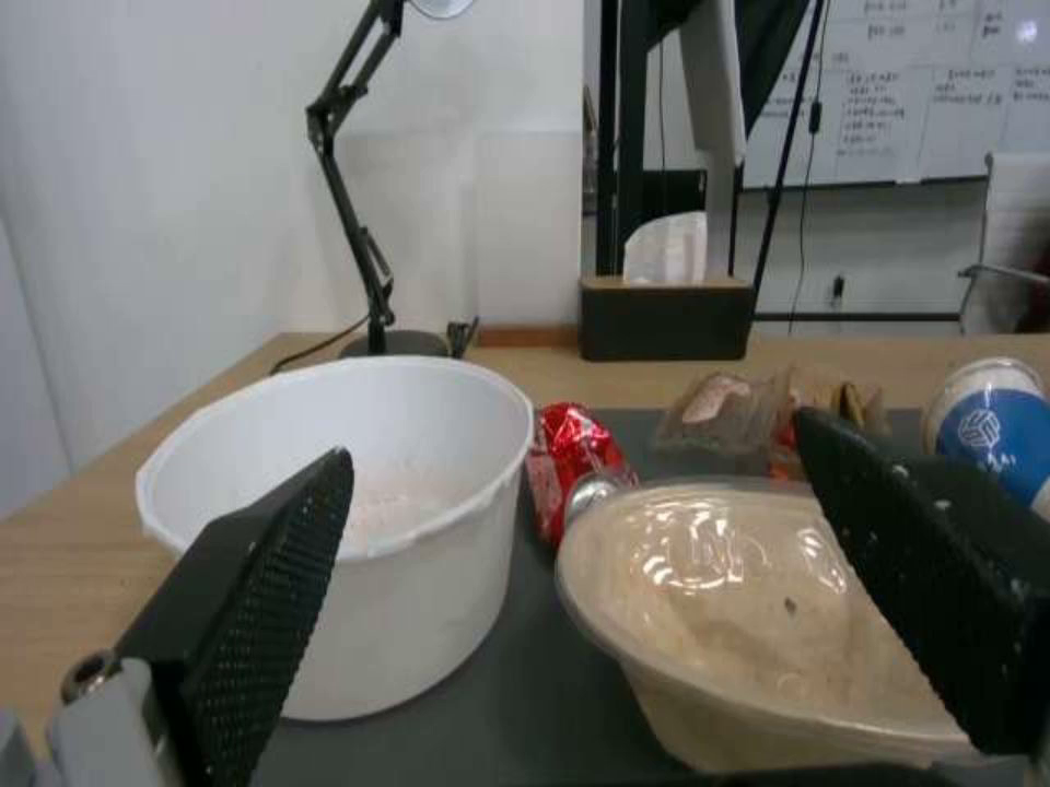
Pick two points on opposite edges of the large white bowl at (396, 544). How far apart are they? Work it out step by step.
Actual span ~ 22.0 cm
Opposite edges: (272, 379), (474, 647)
Span in the image = sqrt((474 - 272)**2 + (647 - 379)**2) = 336 px
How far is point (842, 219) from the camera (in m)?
2.678
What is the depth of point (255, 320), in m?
0.870
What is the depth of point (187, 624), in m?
0.073
